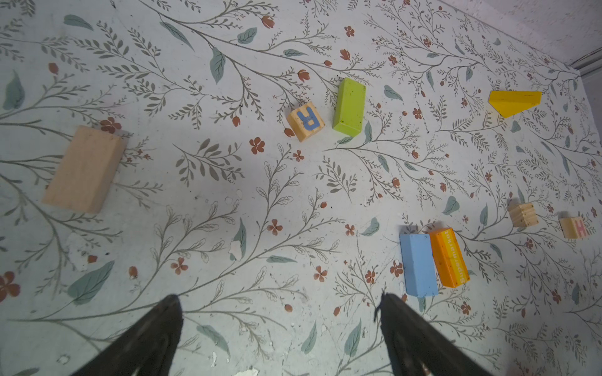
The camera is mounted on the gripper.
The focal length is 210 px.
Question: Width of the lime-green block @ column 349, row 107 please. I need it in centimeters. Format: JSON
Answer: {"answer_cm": 3.4}

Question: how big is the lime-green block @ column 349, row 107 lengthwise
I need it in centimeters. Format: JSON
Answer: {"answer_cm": 6.5}

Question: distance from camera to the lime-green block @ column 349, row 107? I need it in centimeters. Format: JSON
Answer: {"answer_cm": 24.5}

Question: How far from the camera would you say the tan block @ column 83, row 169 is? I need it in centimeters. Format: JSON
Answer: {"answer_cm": 15.9}

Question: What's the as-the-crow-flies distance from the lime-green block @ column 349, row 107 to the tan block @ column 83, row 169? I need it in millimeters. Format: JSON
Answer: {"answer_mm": 253}

